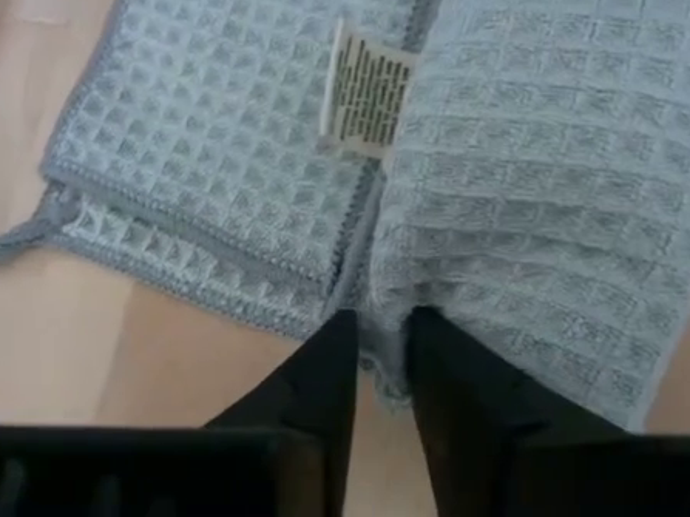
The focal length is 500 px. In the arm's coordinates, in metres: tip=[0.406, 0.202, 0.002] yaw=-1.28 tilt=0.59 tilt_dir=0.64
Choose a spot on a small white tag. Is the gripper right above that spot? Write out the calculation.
Small white tag: pixel (371, 68)
Where the gripper would land: (385, 331)
Error right in the image ≈ -0.001 m
Error up in the image ≈ 0.059 m
Image right, in the arm's axes = (cos(yaw), sin(yaw)) = (cos(-1.28), sin(-1.28)) = (0.287, -0.958)
Image up, in the arm's axes = (-sin(yaw), cos(yaw)) = (0.958, 0.287)
Move = error right × image right + error up × image up = -0.001 × (0.287, -0.958) + 0.059 × (0.958, 0.287) = (0.056, 0.018) m
Target = tip + move = (0.406, 0.202) + (0.056, 0.018) = (0.462, 0.220) m
Length of the move = √(0.056² + 0.018²) = 0.059 m
Lined up (within 0.02 m)? 0.059 ≥ 0.02, so no
